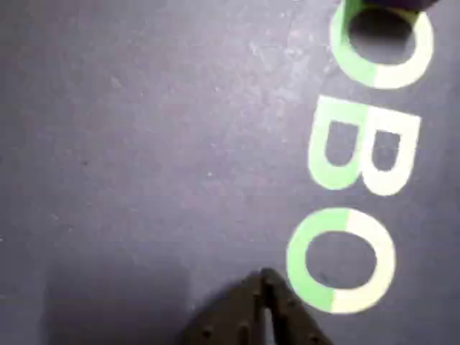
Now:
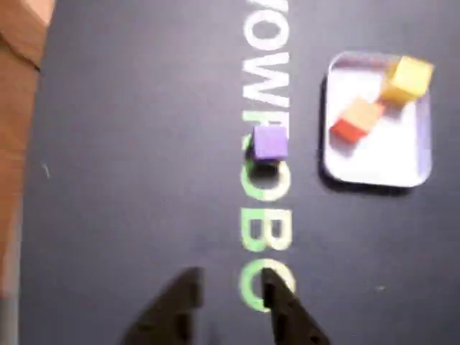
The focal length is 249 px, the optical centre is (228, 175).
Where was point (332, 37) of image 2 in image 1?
out of view
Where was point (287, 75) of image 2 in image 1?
out of view
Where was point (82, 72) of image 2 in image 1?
out of view
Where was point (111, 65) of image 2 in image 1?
out of view
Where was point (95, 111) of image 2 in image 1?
out of view
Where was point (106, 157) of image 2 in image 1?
out of view
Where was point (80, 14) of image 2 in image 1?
out of view
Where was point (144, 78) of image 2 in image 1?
out of view
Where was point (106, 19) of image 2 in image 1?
out of view
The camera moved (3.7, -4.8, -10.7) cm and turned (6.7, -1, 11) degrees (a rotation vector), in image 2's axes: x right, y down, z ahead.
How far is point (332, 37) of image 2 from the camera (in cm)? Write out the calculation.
Same point in image 1: out of view, so can't triangulate
Depth ~ 25.2 cm
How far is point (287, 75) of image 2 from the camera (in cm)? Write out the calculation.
Same point in image 1: out of view, so can't triangulate
Depth ~ 24.7 cm
